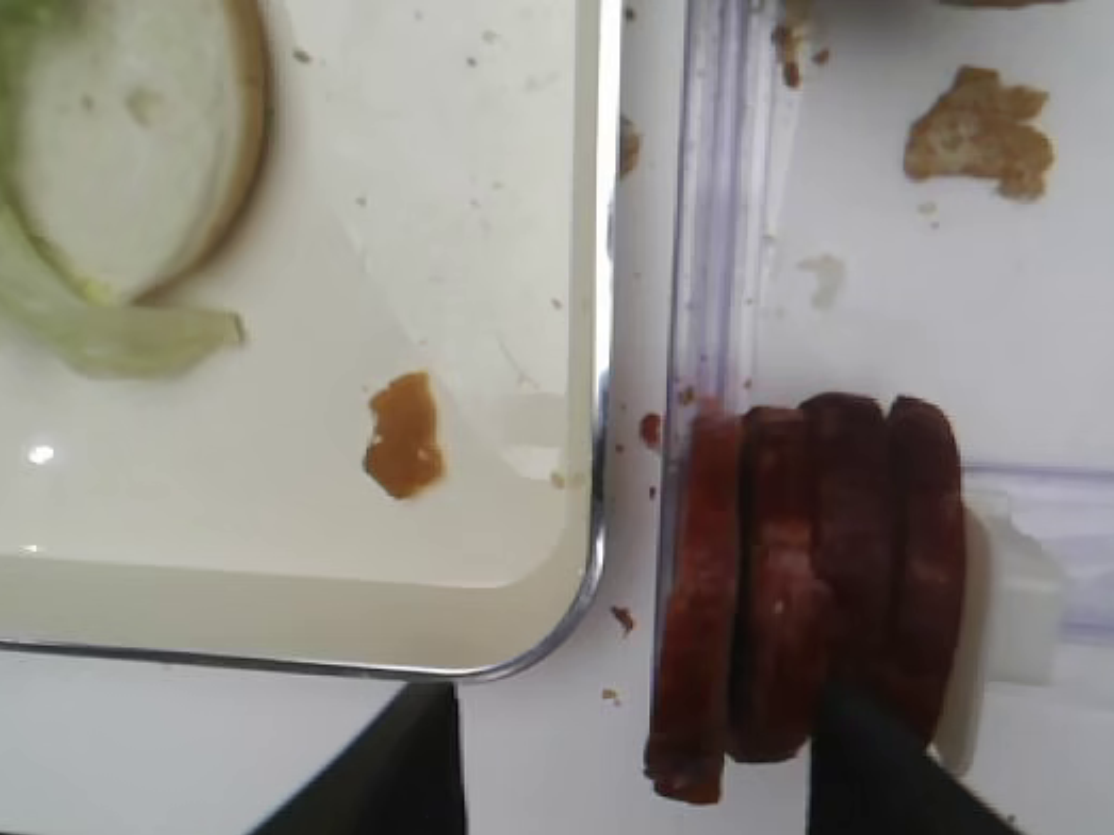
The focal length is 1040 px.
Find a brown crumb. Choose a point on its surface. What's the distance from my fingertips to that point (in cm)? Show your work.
Where the fingertips would meet: at (634, 692), depth ≈ 12.2 cm
Brown crumb: at (976, 133), depth ≈ 19.0 cm
Forward = object depth - fingertip depth = 19.0 - 12.2 = 6.8 cm
Right of the fingertips ≈ 6.2 cm
Down from the fingertips ≈ -8.8 cm
Distance = √(forward² + right² + down²) = √(6.8² + 6.2² + (-8.8)²) = 12.7 cm
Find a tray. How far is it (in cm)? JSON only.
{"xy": [199, 516], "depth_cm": 22.1}
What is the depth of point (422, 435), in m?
0.212
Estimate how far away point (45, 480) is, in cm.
22.3
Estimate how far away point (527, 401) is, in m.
0.208
